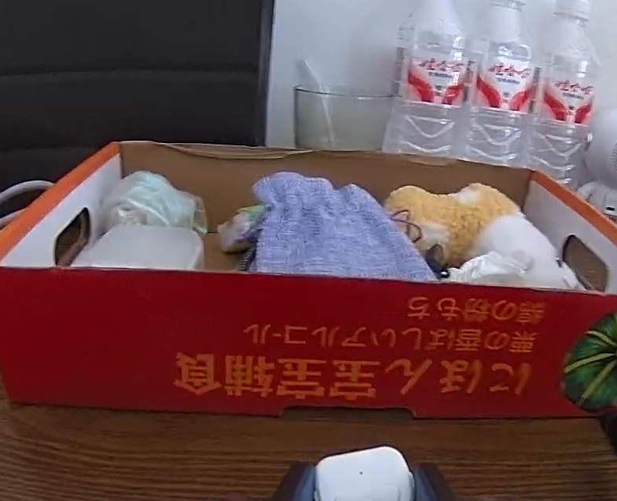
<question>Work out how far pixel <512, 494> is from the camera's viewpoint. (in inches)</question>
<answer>Depth: 8.2in.</answer>
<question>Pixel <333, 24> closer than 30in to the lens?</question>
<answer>Yes.</answer>
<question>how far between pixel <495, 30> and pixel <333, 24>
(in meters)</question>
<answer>I'd say 0.148m.</answer>
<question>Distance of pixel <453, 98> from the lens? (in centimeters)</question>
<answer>Its depth is about 49.1cm.</answer>
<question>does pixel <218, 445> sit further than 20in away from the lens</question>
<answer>No.</answer>
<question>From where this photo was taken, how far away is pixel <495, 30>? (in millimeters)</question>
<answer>Around 482mm.</answer>
